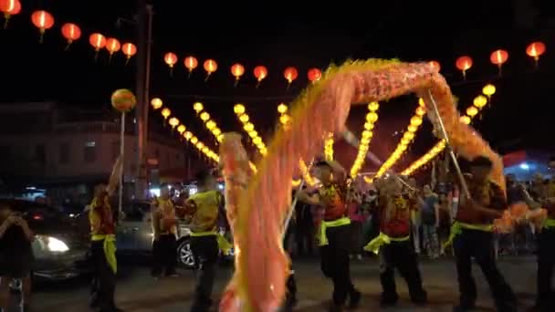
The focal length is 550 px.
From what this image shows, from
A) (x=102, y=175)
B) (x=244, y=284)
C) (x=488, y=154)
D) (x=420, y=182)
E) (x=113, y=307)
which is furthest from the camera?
(x=102, y=175)

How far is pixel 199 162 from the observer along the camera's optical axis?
1864 inches

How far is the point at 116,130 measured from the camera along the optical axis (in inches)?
1575

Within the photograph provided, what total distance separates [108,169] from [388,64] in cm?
3798

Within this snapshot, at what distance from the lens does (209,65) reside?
49.2 feet

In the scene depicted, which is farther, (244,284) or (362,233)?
(362,233)

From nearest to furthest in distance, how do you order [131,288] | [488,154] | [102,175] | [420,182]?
[488,154], [131,288], [420,182], [102,175]

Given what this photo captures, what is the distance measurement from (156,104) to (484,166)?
504 inches

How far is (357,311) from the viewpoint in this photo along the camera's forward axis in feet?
23.7

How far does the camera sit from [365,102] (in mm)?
4188

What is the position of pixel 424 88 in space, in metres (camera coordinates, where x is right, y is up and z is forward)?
(1.30, 0.59, 4.83)

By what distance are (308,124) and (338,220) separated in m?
3.45

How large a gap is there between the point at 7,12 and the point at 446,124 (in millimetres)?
8196

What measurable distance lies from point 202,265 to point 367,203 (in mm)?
7559

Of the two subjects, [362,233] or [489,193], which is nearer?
[489,193]

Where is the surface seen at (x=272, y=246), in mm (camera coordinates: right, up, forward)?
(-32, -571, 3449)

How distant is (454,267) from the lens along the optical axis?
10.9 m

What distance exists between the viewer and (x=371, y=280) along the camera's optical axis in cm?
964

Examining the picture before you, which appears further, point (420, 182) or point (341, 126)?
point (420, 182)

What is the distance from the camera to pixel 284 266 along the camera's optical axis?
350 cm

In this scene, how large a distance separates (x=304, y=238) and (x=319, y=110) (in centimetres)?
1105

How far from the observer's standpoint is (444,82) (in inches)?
193

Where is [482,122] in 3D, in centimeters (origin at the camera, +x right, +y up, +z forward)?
(1081, 176, 2895)
